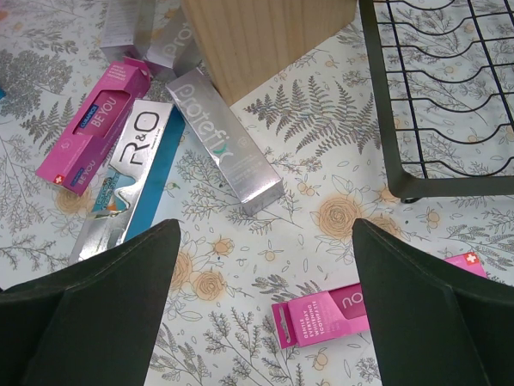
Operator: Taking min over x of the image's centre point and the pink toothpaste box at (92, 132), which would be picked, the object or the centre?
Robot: the object
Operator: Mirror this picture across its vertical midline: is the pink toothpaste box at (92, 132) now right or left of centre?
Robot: right
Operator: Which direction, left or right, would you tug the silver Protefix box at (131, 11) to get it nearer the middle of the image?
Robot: right
